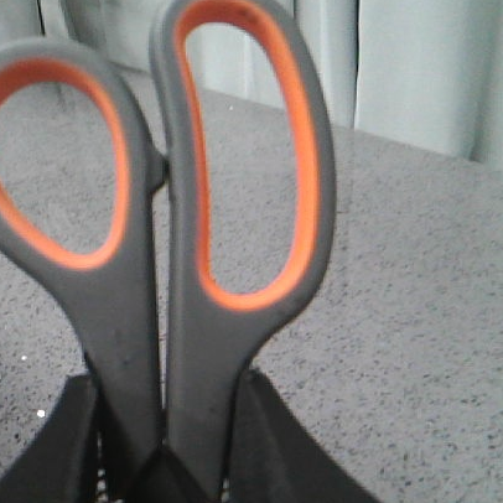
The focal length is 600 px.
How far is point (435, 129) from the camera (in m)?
0.503
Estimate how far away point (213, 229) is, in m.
0.436
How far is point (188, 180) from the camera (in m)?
0.129
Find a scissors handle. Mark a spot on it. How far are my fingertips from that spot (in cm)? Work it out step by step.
Where the fingertips would meet: pixel (174, 422), depth ≈ 11.7 cm
Scissors handle: pixel (219, 326), depth ≈ 12.4 cm
Ahead = object depth - fingertip depth = 12.4 - 11.7 = 0.7 cm
Right of the fingertips ≈ 0.9 cm
Down from the fingertips ≈ -1.8 cm
Distance = √(ahead² + right² + down²) = √(0.7² + 0.9² + (-1.8)²) = 2.1 cm
